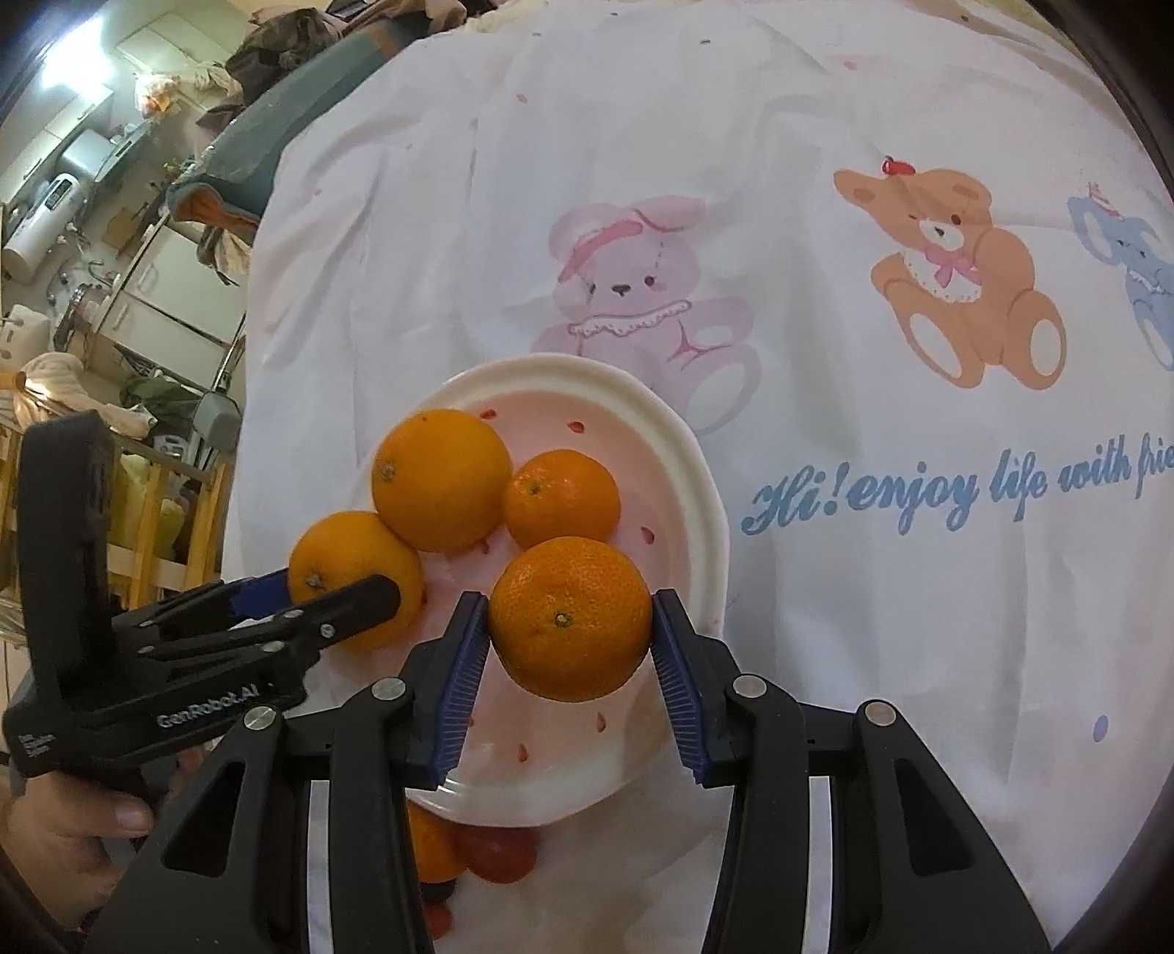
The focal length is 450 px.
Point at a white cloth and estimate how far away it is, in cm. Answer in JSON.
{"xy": [844, 367], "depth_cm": 13.6}
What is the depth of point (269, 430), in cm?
27.0
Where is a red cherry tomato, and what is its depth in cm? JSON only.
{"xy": [500, 853], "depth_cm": 13.4}
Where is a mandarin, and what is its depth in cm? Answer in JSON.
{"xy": [563, 498], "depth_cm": 15.6}
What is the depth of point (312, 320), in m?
0.300
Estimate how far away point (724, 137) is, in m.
0.196
